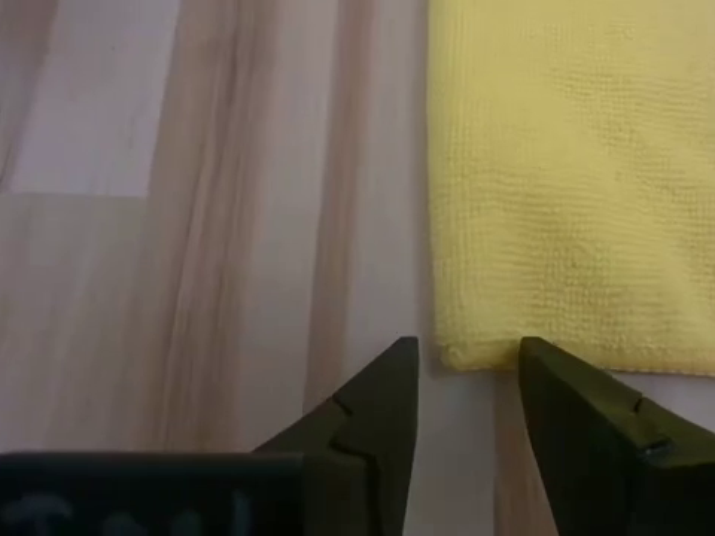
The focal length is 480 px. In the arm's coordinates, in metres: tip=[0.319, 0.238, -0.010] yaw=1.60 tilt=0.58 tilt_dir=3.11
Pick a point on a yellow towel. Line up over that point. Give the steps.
Yellow towel: at (665, 133)
Where the gripper would land: (468, 353)
Offset right in the picture: about 0.055 m
Offset up in the picture: about 0.059 m
Picture right, in the arm's axes = (cos(yaw), sin(yaw)) = (cos(1.60), sin(1.60)) = (-0.029, 1.000)
Picture up, in the arm's axes = (-sin(yaw), cos(yaw)) = (-1.000, -0.029)
Move = offset right * picture right + offset up * picture up = 0.055 * (-0.029, 1.000) + 0.059 * (-1.000, -0.029) = (-0.061, 0.053) m
Goal = tip + move = (0.319, 0.238) + (-0.061, 0.053) = (0.258, 0.291) m
Length of the move = sqrt((-0.061)^2 + 0.053^2) = 0.081 m
Lined up already (within 0.02 m)? 0.081 >= 0.02, so no
